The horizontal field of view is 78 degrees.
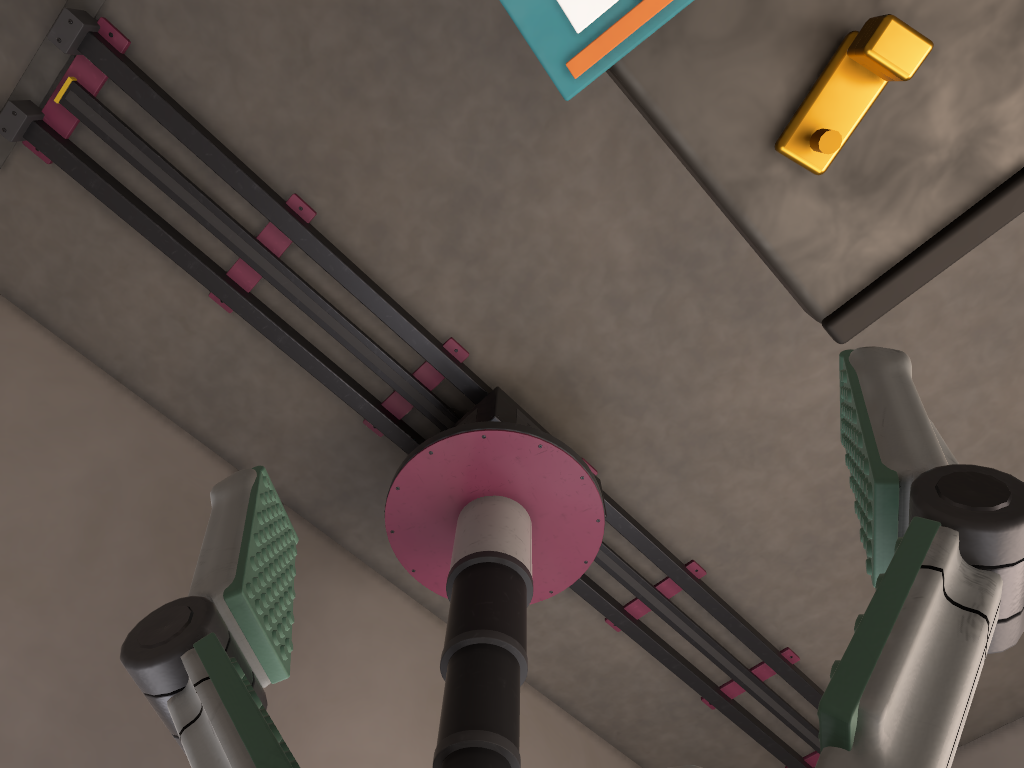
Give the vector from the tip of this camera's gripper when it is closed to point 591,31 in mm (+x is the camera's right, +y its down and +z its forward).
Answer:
(54, -293, 340)

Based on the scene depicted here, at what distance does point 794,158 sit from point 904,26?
0.11 m

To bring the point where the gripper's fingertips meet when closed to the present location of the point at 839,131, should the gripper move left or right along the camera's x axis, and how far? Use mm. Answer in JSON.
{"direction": "right", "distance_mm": 258}

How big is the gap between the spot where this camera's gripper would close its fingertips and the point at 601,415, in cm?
139.1

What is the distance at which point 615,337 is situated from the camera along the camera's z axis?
1.44 m

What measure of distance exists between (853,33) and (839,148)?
0.08 metres

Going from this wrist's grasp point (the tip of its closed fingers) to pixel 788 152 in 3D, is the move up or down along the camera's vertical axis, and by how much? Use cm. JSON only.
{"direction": "up", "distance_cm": 20.8}

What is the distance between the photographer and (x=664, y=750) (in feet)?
6.73

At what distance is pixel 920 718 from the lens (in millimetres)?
74

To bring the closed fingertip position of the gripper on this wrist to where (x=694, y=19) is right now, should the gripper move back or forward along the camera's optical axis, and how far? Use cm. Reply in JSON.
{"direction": "forward", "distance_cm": 34.0}

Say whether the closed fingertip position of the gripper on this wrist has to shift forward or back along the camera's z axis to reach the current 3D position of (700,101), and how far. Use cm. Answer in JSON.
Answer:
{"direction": "forward", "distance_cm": 36.5}

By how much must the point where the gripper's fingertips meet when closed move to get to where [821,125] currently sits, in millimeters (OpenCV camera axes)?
(243, -227, 358)

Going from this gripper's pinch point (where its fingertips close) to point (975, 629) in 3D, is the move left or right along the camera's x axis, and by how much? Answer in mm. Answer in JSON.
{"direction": "right", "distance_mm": 52}

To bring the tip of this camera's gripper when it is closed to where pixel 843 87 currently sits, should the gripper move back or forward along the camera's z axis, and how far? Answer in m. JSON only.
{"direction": "forward", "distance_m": 0.345}

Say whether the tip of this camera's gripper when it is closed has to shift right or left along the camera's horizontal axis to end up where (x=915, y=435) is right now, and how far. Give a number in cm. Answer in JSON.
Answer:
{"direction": "right", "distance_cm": 6.2}

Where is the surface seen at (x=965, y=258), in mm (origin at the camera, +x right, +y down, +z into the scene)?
(966, -267, 1350)

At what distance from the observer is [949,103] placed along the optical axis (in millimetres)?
519

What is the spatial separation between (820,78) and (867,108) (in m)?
0.05

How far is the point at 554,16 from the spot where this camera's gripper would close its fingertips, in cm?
45.3

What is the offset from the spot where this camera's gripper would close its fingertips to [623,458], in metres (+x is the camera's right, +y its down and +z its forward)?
(0.270, 0.169, 1.424)
